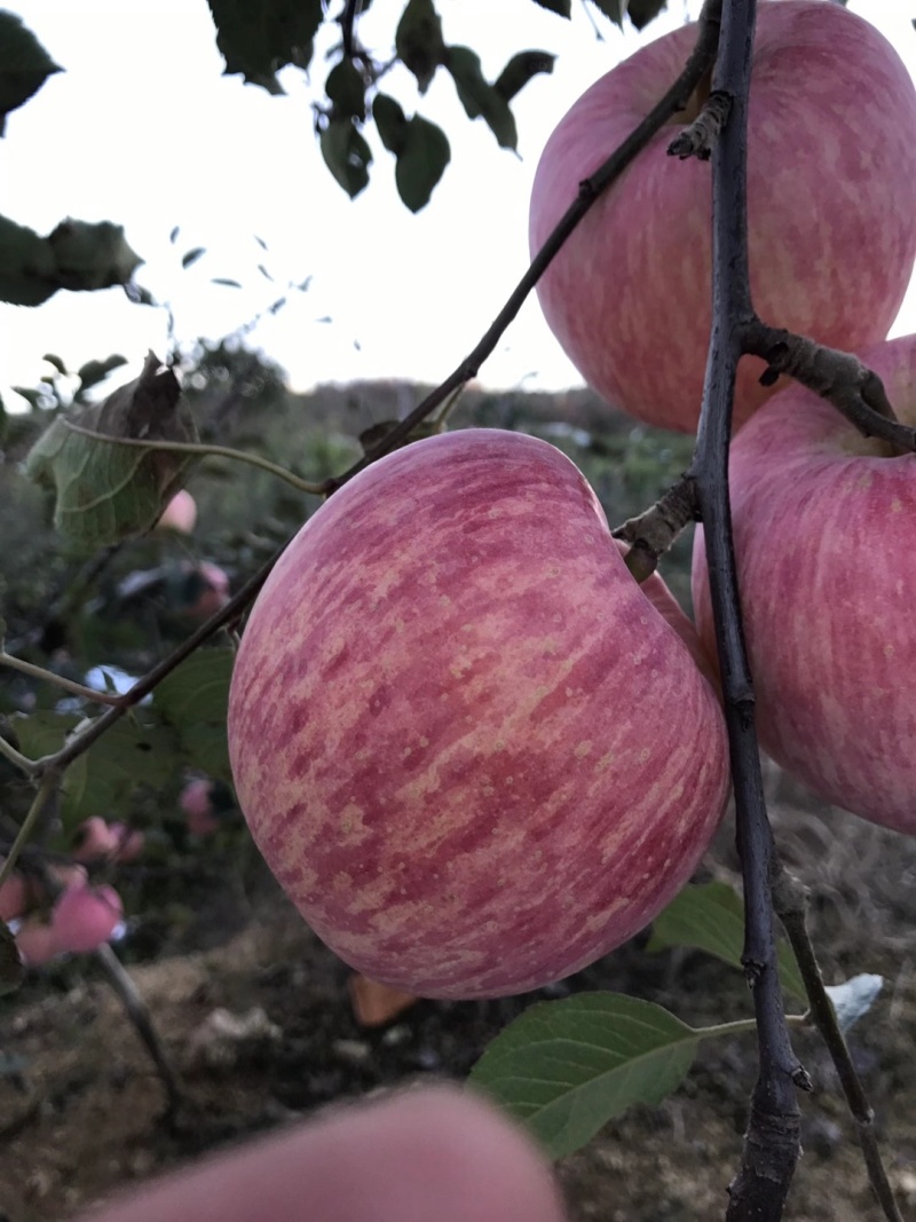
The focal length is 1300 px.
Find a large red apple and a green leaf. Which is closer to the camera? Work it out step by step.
Large red apple: at (473, 723), depth ≈ 18.2 cm
Green leaf: at (585, 1063), depth ≈ 24.3 cm
Compare the depths: 18.2 < 24.3
Answer: large red apple
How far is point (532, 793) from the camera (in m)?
0.184
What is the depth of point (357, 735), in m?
0.187
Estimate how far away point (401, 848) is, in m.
0.186
